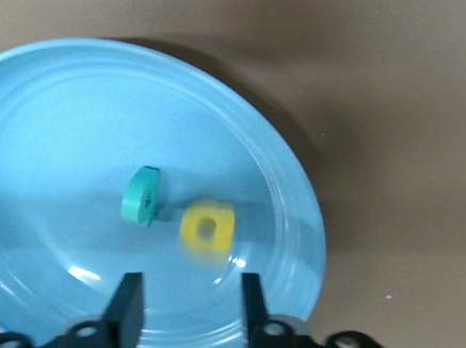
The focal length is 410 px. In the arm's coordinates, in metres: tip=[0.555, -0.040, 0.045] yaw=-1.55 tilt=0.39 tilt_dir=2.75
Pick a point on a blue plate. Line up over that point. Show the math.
Blue plate: at (34, 146)
Spot straight below the gripper: (209, 228)
Offset right in the picture: about -0.086 m
Offset up in the picture: about 0.039 m
Picture right, in the arm's axes = (cos(yaw), sin(yaw)) = (cos(-1.55), sin(-1.55)) = (0.021, -1.000)
Picture up, in the arm's axes = (-sin(yaw), cos(yaw)) = (1.000, 0.021)
Move = offset right * picture right + offset up * picture up = -0.086 * (0.021, -1.000) + 0.039 * (1.000, 0.021) = (0.037, 0.087) m
New position = tip + move = (0.555, -0.040) + (0.037, 0.087) = (0.592, 0.047) m
Length of the move = sqrt(0.037^2 + 0.087^2) = 0.095 m
Lined up to begin with (within 0.02 m)? 0.095 >= 0.02, so no
